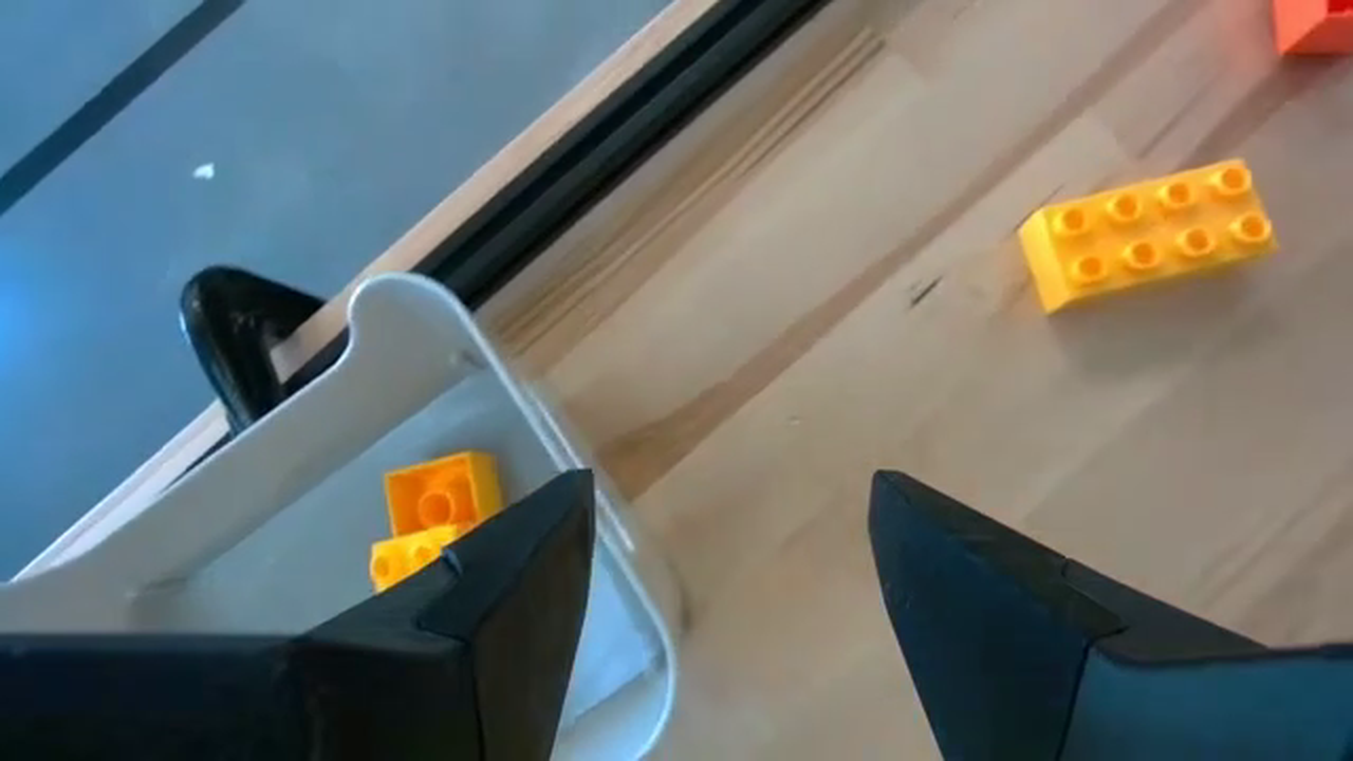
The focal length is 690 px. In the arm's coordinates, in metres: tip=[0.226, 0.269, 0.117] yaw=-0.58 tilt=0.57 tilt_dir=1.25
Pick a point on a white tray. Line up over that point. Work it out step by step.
White tray: pixel (457, 370)
Where the gripper would land: (774, 515)
Error right in the picture ≈ -0.113 m
Error up in the picture ≈ 0.052 m
Picture right, in the arm's axes = (cos(yaw), sin(yaw)) = (cos(-0.58), sin(-0.58)) = (0.836, -0.548)
Picture up, in the arm's axes = (-sin(yaw), cos(yaw)) = (0.548, 0.836)
Move = error right × picture right + error up × picture up = -0.113 × (0.836, -0.548) + 0.052 × (0.548, 0.836) = (-0.066, 0.105) m
Target = tip + move = (0.226, 0.269) + (-0.066, 0.105) = (0.160, 0.374) m
Length of the move = √((-0.066)² + 0.105²) = 0.124 m
Lined up before moving (within 0.02 m)? 0.124 ≥ 0.02, so no
